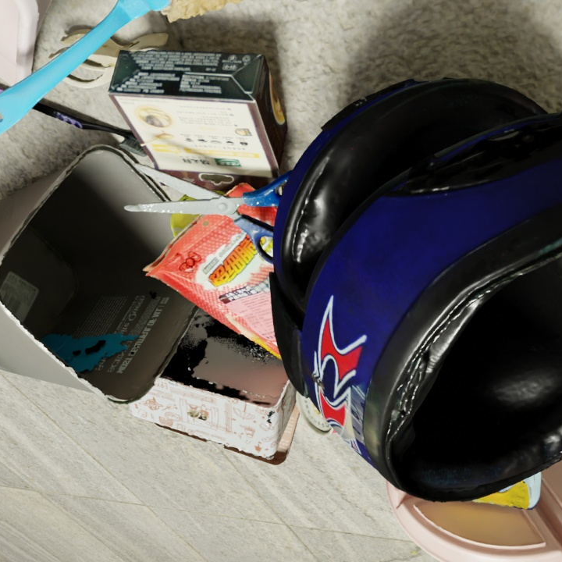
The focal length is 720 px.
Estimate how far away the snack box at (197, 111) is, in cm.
56.5
